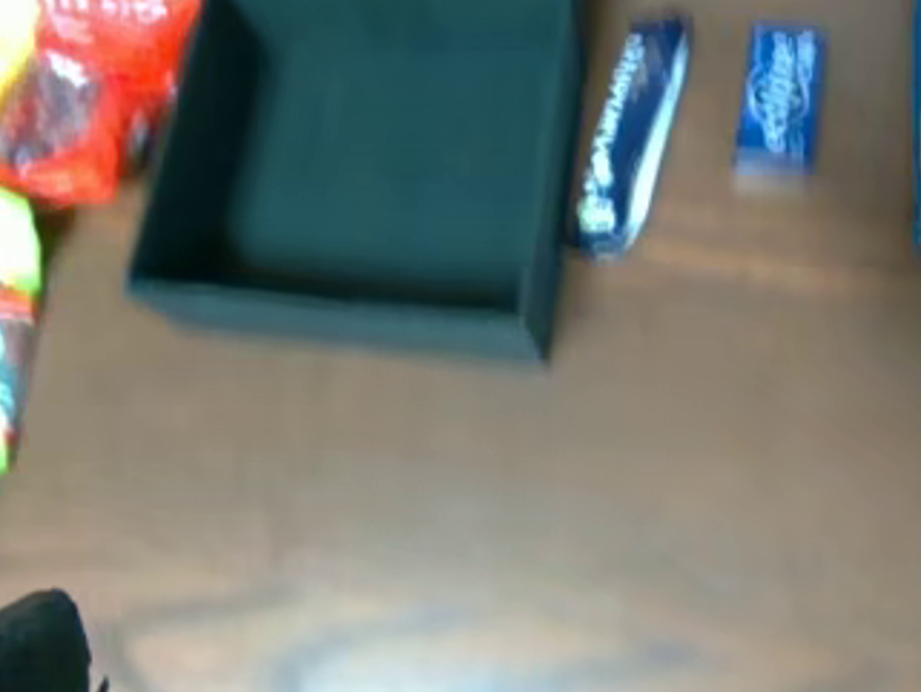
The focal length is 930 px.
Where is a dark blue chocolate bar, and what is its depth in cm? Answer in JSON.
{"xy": [778, 119], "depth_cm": 48.3}
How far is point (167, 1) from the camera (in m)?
0.54
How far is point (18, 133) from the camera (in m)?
0.53
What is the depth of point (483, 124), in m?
0.53
